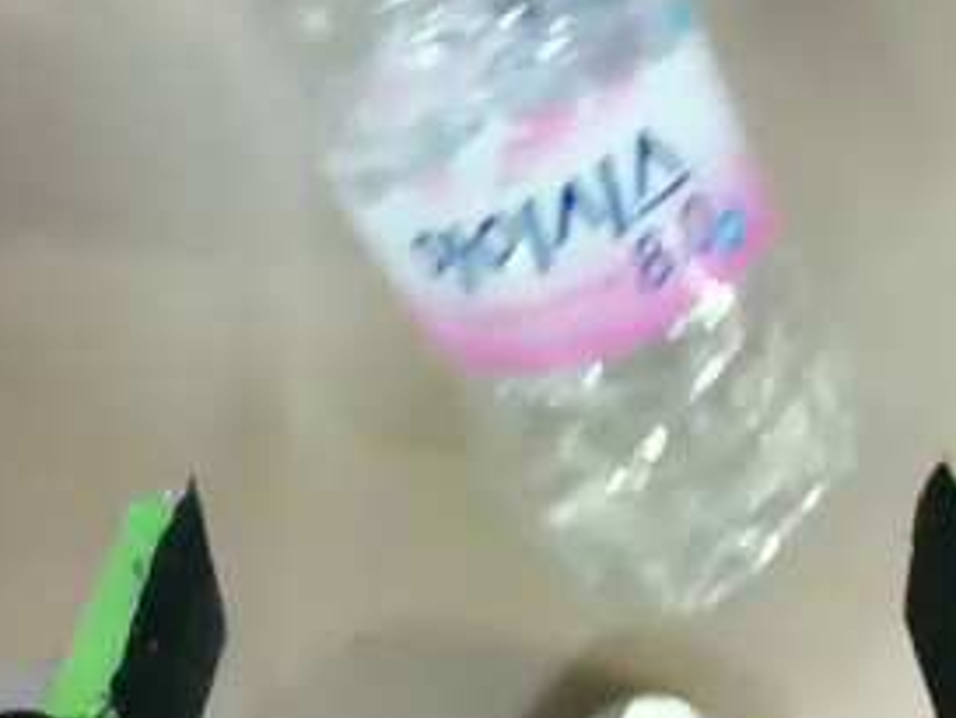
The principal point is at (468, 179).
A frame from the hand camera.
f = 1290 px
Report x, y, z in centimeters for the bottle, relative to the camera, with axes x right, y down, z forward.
(0.9, -0.2, 14.0)

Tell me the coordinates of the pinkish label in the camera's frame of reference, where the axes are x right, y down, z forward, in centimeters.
(1.3, 0.7, 14.2)

